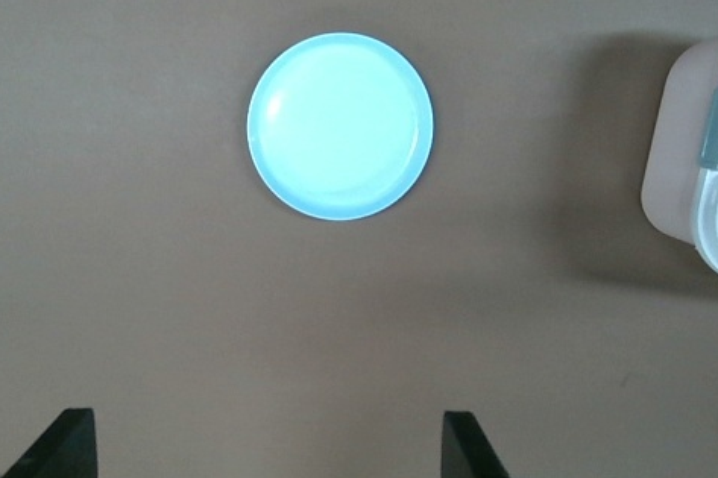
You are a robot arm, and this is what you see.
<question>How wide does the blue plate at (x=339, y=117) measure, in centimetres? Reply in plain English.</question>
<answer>The real width of the blue plate at (x=339, y=117) is roughly 18.6 centimetres.</answer>
